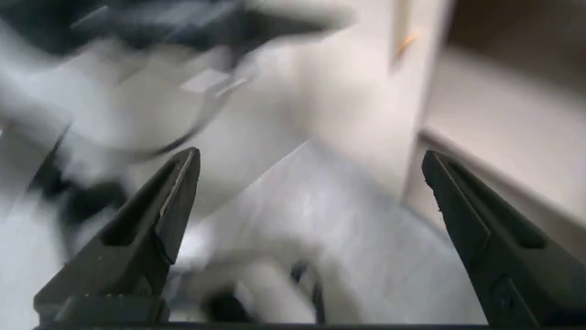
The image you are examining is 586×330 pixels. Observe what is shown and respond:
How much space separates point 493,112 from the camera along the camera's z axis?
1.726 feet

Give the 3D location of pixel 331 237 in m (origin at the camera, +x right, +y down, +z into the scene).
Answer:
(0.113, 0.211, 0.853)

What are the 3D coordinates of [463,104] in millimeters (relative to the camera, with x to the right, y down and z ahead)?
(317, -110, 550)

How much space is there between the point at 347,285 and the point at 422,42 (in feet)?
1.986

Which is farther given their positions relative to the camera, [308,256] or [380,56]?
[308,256]

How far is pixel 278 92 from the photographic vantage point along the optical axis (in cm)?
88.8

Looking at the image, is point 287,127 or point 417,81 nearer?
point 417,81

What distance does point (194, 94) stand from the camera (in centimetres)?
72.9

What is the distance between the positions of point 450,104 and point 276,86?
477 mm

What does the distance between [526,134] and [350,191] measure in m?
0.493

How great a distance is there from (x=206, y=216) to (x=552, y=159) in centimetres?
89.3

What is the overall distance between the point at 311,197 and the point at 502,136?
55.0 centimetres

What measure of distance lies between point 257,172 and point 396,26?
27.31 inches

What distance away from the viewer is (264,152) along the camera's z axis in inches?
38.97

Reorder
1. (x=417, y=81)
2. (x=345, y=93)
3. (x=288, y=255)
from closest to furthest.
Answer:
(x=417, y=81), (x=345, y=93), (x=288, y=255)

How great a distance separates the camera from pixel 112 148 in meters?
0.685

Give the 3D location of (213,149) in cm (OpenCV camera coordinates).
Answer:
(-22.4, -3.9, 85.8)

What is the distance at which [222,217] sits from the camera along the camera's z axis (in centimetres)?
100.1

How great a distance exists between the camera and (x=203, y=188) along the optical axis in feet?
3.000

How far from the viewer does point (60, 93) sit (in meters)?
0.569

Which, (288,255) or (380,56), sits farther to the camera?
(288,255)

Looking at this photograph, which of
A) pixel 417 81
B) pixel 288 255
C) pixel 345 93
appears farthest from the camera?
pixel 288 255

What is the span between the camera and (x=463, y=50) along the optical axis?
621 mm
